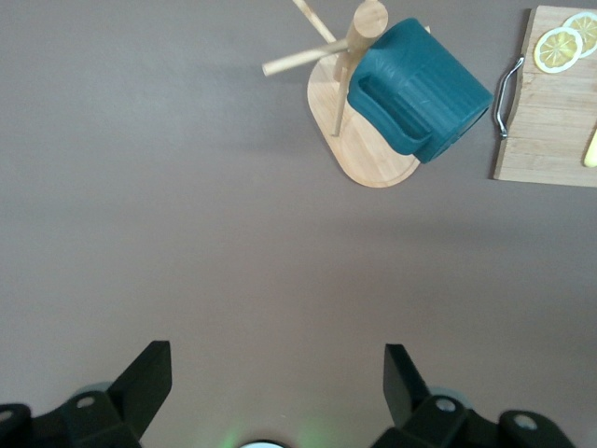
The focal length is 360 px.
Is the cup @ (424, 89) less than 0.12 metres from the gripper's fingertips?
No.
